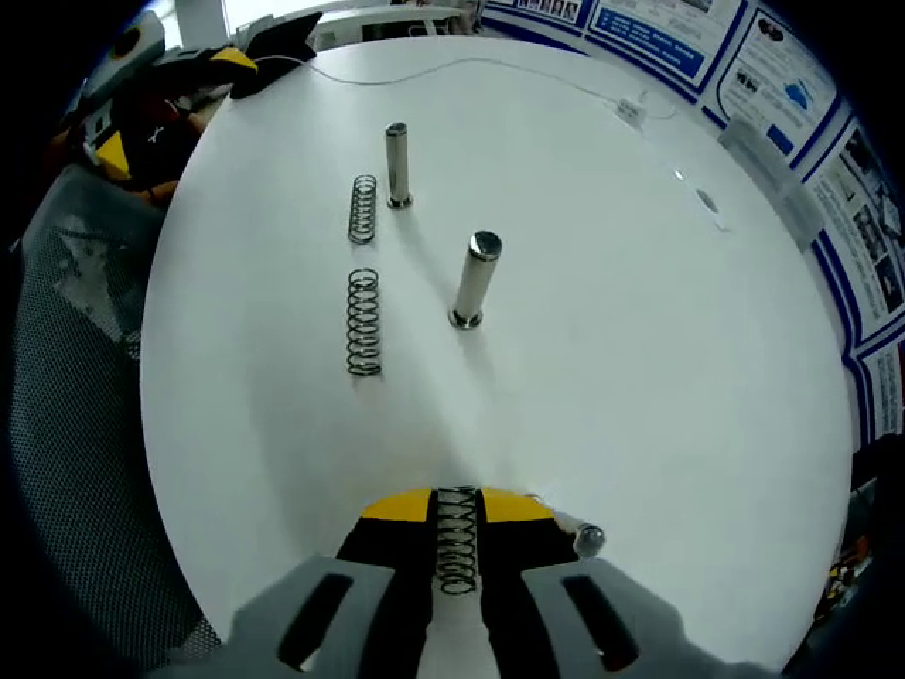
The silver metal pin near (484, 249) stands six centimetres high.
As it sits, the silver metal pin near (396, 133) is six centimetres tall.
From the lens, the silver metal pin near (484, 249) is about nine centimetres away.
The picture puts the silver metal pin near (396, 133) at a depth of twelve centimetres.
